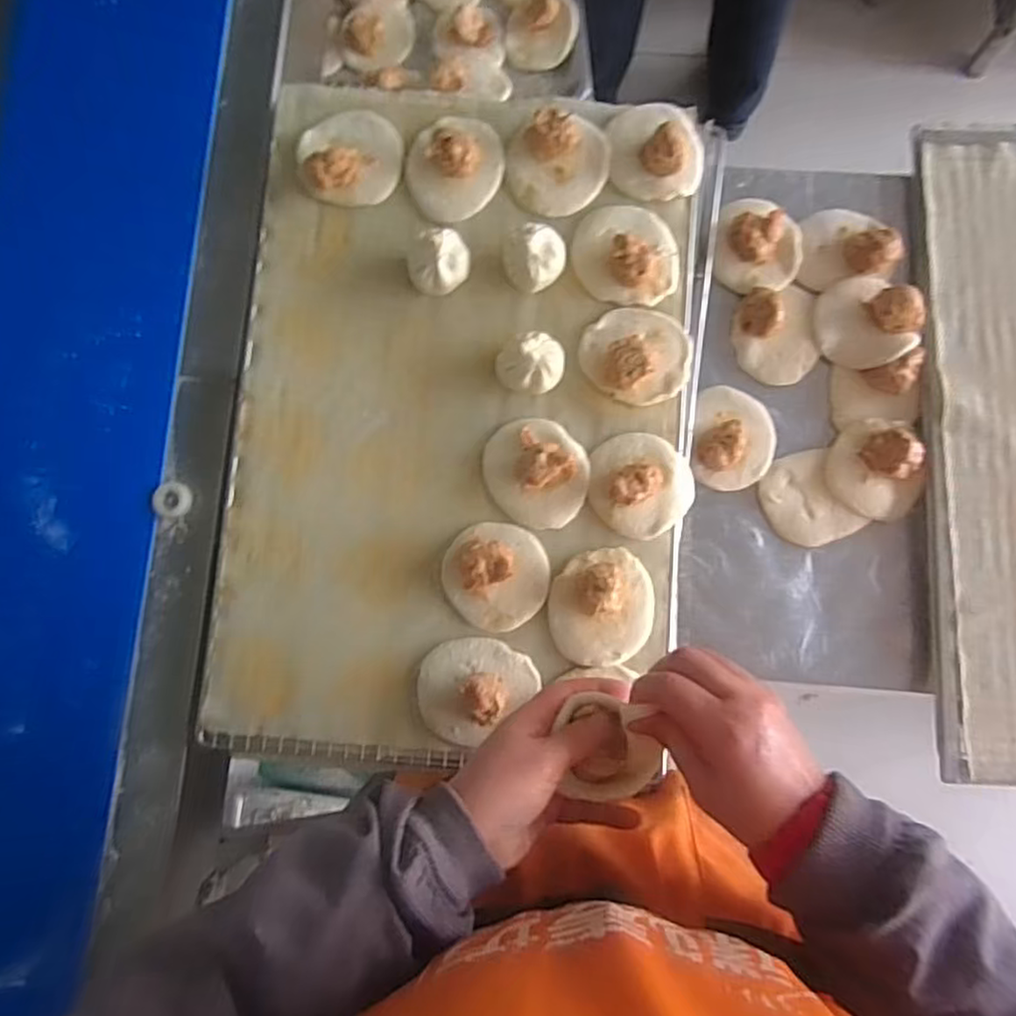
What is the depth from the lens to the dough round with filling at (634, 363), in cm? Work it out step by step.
Edge pixels: (577, 356), (691, 356)
Physical size parallel to the image plane: about 9.8 cm
Apparent size = 691 - 577 = 114 px
Focal length: about 680 px
Distance from the camera = focal length * physical size / apparent size = 680 * 9.8 / 114 = 58.5 cm
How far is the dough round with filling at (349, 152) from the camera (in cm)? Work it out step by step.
Edge pixels: (295, 158), (403, 158)
Physical size parallel to the image plane: about 9.7 cm
Apparent size = 403 - 295 = 108 px
Distance from the camera = focal length * physical size / apparent size = 680 * 9.7 / 108 = 61.1 cm
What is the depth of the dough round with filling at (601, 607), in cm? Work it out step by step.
Edge pixels: (601, 548), (601, 667)
Physical size parallel to the image plane: about 9.9 cm
Apparent size = 667 - 548 = 119 px
Distance from the camera = focal length * physical size / apparent size = 680 * 9.9 / 119 = 56.6 cm
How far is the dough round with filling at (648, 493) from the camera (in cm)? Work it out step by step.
Edge pixels: (641, 433), (641, 541)
Physical size parallel to the image plane: about 9.2 cm
Apparent size = 541 - 433 = 108 px
Distance from the camera = focal length * physical size / apparent size = 680 * 9.2 / 108 = 57.9 cm
